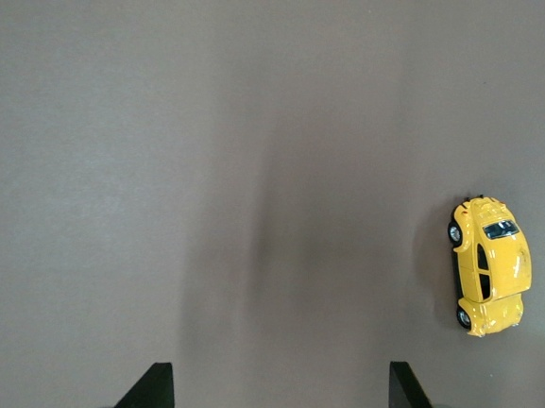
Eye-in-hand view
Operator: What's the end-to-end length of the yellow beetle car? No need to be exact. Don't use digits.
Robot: ten centimetres
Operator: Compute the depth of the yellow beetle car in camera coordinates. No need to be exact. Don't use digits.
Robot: twenty-five centimetres
